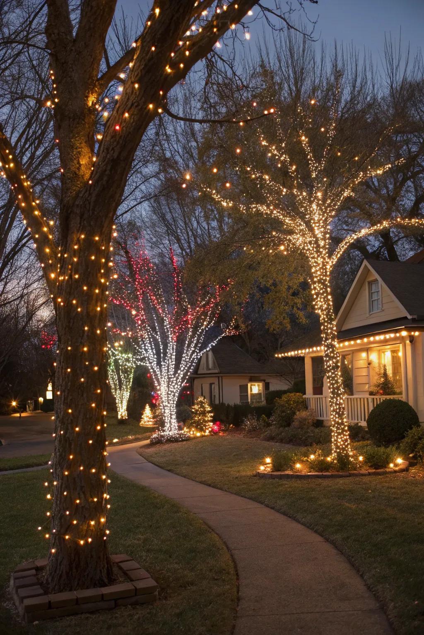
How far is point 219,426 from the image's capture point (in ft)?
74.2

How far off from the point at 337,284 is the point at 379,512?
74.2 feet

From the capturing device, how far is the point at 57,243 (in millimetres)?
11977

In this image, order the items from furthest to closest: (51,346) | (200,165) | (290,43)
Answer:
(51,346) > (290,43) > (200,165)

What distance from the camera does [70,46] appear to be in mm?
5613

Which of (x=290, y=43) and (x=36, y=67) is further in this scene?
(x=290, y=43)

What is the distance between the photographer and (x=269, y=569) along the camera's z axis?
572 centimetres

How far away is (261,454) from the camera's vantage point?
15016mm

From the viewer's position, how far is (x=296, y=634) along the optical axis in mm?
4227

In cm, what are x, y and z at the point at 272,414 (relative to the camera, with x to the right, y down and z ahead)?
(229, 368, 2284)

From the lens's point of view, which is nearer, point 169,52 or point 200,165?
point 169,52

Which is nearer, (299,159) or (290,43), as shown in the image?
(299,159)

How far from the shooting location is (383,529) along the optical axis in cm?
671

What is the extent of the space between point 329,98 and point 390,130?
7.74ft

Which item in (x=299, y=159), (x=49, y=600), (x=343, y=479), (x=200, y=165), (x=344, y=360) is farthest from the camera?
(x=344, y=360)

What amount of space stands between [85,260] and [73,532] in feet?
7.58

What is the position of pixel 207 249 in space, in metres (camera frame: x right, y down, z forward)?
(-0.12, -1.76, 15.63)

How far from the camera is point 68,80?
559 centimetres

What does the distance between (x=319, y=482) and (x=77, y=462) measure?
6.07 meters

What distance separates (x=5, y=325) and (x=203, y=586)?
1585 cm

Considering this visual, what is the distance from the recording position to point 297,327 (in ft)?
119

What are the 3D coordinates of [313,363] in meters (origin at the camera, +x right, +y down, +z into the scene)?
(4.97, 2.24, 29.42)

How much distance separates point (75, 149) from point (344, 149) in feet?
28.4
